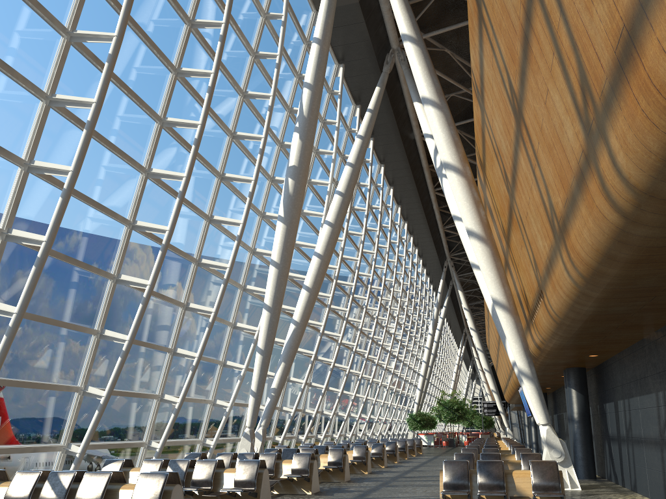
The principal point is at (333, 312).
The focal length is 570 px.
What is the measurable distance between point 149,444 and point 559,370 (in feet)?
38.3

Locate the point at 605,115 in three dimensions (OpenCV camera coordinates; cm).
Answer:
(209, -150, 440)

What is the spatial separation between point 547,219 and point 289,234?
799 centimetres

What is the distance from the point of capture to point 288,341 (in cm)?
1663

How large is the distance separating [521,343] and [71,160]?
9.99 m

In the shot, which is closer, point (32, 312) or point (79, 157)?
point (79, 157)

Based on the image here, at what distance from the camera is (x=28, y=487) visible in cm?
751

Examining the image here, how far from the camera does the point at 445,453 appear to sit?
108 feet

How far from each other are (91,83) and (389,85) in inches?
567

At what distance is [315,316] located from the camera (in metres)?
23.2

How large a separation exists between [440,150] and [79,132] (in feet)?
26.0

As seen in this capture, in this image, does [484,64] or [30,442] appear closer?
[484,64]

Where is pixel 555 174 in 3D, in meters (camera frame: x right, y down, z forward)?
(2.52, -1.55, 6.48)

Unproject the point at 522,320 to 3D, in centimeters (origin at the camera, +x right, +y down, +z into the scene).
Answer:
(475, 22, 1436)

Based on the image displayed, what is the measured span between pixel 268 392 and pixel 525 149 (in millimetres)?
14135

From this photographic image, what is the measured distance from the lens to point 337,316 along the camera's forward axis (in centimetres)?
2617

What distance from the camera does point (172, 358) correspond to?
13816 mm

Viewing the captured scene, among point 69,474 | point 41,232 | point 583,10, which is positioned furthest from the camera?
point 41,232

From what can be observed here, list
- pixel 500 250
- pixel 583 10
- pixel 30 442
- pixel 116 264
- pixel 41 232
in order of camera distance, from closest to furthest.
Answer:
pixel 583 10 → pixel 41 232 → pixel 30 442 → pixel 116 264 → pixel 500 250

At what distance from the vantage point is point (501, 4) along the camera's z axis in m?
6.44

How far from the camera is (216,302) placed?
44.4ft

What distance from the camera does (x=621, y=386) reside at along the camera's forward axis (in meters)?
13.0

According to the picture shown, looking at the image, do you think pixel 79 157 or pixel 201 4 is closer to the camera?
pixel 79 157
